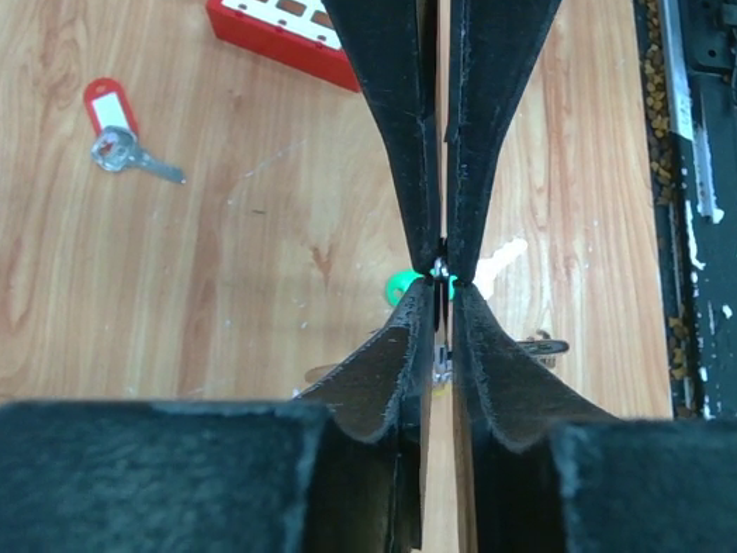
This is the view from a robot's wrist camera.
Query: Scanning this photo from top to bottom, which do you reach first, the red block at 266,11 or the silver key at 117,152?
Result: the red block
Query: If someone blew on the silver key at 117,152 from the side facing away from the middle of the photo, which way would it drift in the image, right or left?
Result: right
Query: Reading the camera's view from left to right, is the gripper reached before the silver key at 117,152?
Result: no
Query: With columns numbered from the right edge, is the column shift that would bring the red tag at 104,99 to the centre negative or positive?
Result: negative
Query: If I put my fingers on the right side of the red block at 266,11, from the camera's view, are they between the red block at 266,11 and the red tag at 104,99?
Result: no
